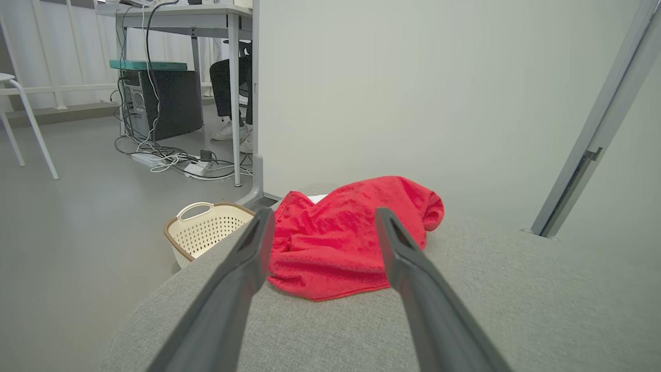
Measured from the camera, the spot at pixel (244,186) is 133.9 cm away.
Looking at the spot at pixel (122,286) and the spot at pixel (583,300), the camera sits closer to the spot at pixel (583,300).
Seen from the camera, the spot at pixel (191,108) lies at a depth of 200.2 cm.
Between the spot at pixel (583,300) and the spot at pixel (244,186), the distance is 130.9 cm.
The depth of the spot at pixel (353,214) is 32.8 cm.
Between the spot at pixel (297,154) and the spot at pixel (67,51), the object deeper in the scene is the spot at pixel (67,51).
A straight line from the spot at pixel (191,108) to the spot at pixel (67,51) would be 117.7 cm long.
